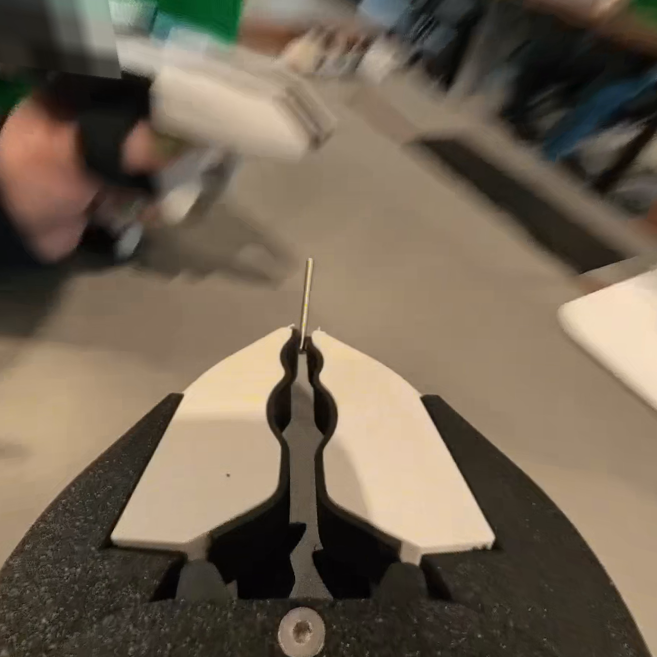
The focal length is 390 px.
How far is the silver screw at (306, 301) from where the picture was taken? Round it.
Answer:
Around 26cm.
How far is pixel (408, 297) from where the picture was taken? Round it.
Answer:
Around 29cm.
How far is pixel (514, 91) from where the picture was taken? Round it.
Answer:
Around 212cm.
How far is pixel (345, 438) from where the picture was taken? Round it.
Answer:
Around 8cm.
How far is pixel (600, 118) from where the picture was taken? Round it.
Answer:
Around 189cm.
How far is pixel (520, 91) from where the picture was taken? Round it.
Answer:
Around 205cm.
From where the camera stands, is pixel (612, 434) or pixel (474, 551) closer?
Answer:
Pixel (474, 551) is in front.
